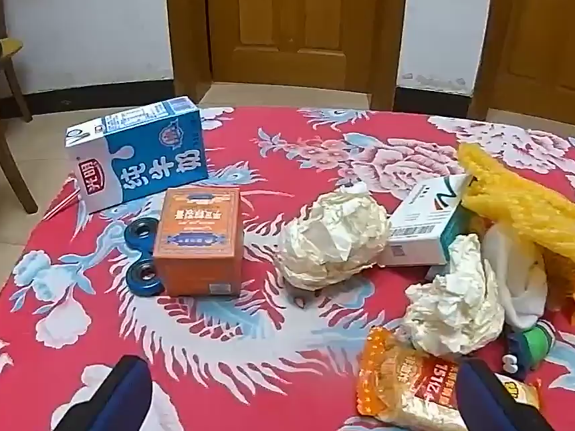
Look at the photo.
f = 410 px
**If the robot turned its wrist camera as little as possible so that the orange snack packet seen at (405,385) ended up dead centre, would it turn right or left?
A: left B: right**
B: right

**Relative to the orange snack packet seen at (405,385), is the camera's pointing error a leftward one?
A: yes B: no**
A: yes

